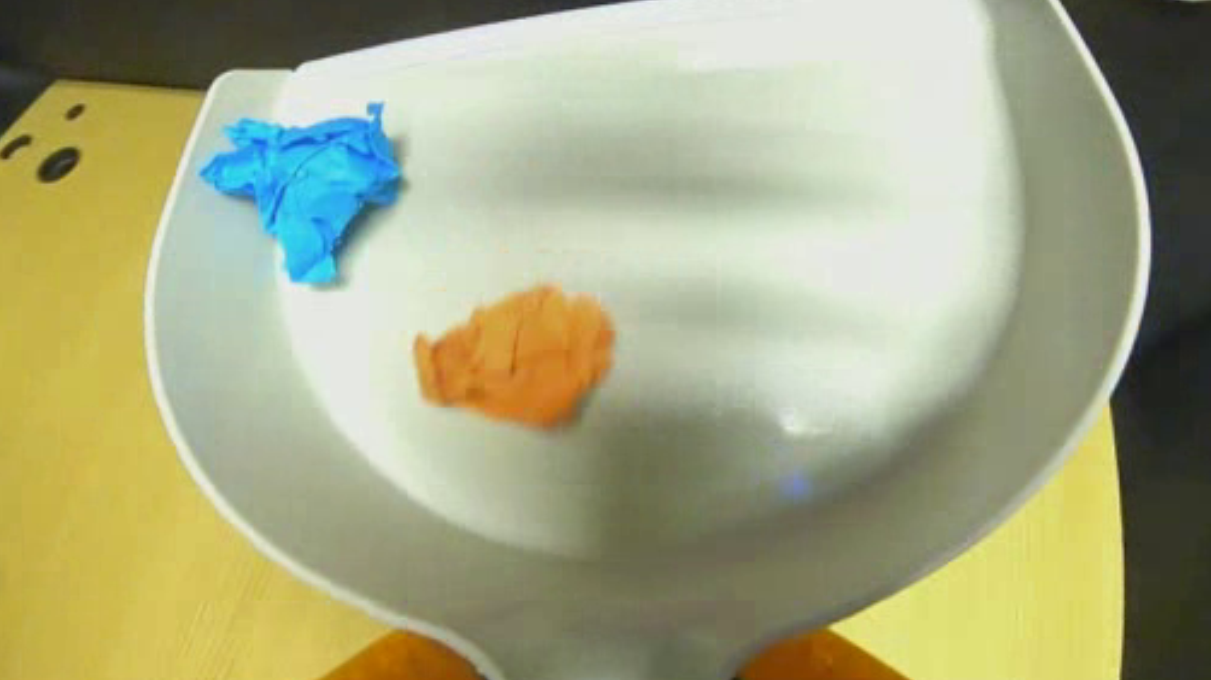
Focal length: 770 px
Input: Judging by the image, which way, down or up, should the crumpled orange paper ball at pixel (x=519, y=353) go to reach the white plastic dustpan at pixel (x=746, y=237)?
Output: up
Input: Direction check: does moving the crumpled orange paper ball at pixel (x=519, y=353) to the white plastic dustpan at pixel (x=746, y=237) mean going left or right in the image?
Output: right
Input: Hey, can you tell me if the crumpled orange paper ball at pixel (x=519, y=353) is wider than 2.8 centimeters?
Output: yes
